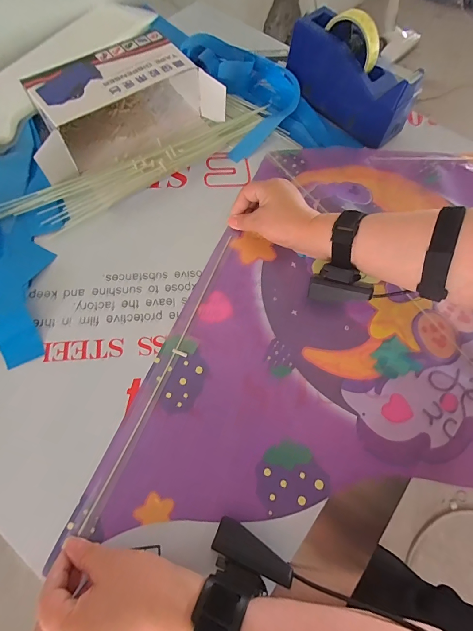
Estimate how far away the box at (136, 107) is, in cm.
47.7
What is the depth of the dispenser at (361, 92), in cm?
49.3
